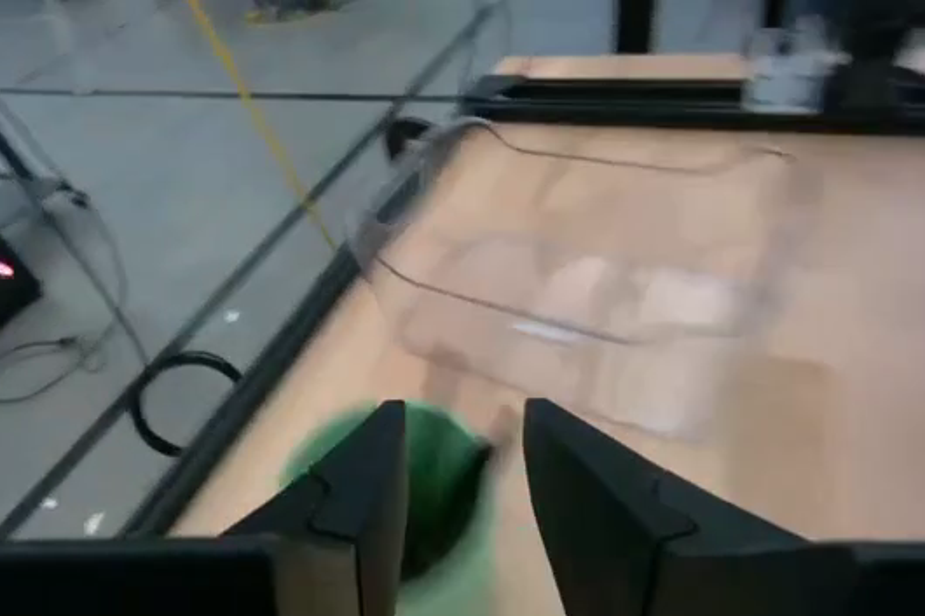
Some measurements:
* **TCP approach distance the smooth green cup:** 10.4 centimeters
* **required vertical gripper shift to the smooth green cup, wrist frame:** down by 7.2 centimeters
